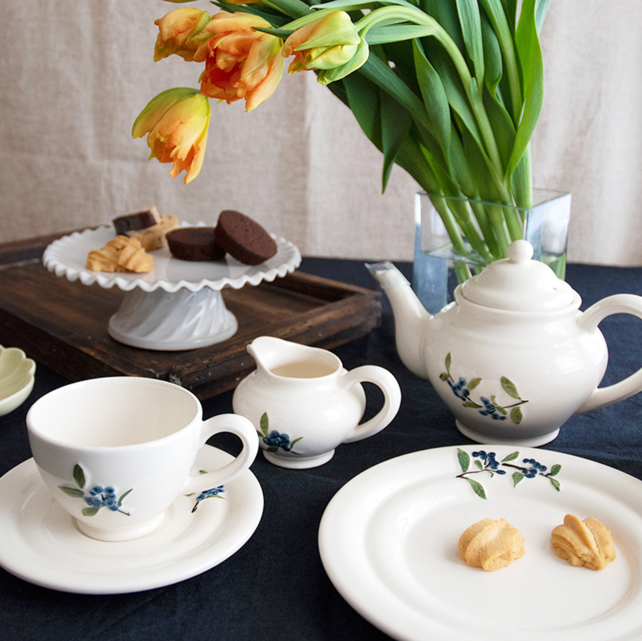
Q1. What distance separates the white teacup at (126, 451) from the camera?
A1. ~62.9 centimetres

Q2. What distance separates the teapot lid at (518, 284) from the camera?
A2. ~75.6 centimetres

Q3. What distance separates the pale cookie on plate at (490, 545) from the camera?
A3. ~65.6 centimetres

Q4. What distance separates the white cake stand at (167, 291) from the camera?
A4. ~87.8 centimetres

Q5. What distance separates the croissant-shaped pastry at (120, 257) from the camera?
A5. ~91.1 centimetres

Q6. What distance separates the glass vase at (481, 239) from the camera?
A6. ~91.0 centimetres

